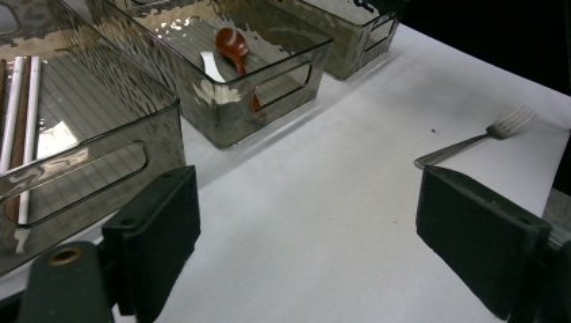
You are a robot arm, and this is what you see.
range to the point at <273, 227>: 0.238m
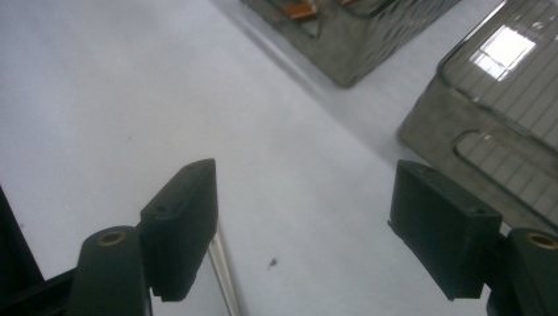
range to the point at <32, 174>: 0.229m
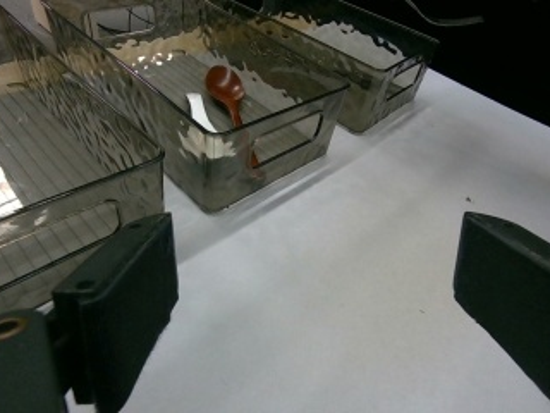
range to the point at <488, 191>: 0.376m
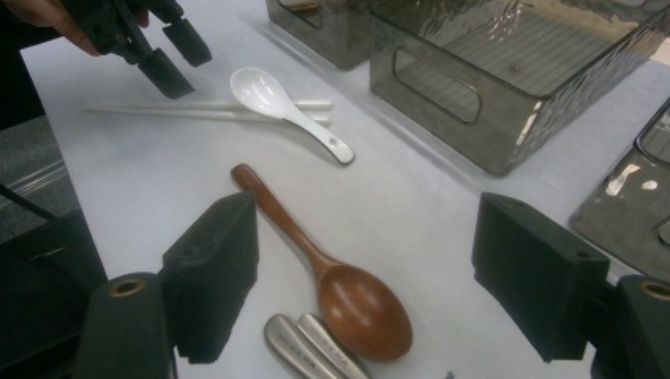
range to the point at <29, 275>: 0.273m
